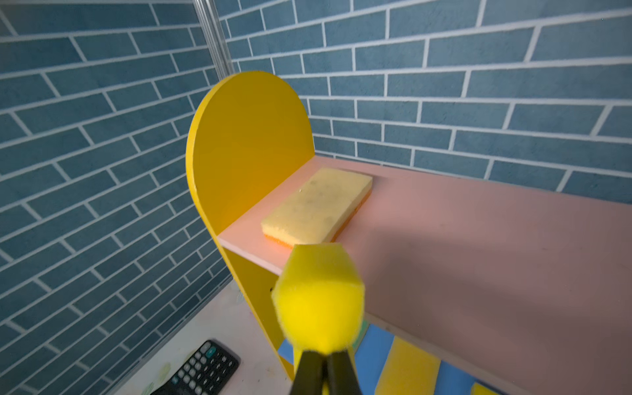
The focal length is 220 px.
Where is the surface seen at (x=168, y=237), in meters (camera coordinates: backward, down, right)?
(-0.586, 0.077, -0.406)

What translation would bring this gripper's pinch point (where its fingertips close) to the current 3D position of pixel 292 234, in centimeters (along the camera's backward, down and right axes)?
(-10.4, -2.7, -2.4)

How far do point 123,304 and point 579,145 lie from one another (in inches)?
35.88

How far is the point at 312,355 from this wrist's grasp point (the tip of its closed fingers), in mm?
21

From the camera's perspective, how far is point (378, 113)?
435 mm

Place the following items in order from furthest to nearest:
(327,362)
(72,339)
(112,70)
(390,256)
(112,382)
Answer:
1. (112,382)
2. (72,339)
3. (112,70)
4. (390,256)
5. (327,362)

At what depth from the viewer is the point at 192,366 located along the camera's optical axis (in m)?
0.510

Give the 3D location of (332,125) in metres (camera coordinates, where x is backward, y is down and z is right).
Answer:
(-0.510, -0.174, 0.026)

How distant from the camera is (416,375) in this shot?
0.324m

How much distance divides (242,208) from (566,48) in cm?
42.2

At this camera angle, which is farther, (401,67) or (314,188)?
(401,67)

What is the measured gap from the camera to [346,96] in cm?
45.5

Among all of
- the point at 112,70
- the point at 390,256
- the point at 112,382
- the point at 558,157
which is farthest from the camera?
the point at 112,382

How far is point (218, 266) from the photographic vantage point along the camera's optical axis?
0.740 meters

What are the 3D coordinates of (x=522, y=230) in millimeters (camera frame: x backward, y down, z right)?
(-198, 20, 179)

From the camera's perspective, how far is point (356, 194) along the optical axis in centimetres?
23.5

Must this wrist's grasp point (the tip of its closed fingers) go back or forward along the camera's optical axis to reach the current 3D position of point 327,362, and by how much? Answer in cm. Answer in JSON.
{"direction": "back", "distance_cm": 2.1}

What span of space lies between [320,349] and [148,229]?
2.068 feet

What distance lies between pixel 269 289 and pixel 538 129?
0.444 m

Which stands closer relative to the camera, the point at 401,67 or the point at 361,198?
the point at 361,198

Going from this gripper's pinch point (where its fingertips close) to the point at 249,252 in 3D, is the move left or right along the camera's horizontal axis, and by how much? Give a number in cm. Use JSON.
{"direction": "left", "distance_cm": 7.0}

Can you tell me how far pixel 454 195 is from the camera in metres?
0.247

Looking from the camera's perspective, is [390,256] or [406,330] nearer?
[406,330]

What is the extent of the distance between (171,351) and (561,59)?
2.945 ft

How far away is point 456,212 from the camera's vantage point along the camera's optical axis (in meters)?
0.226

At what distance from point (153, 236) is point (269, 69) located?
48.1cm

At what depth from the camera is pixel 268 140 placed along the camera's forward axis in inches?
10.91
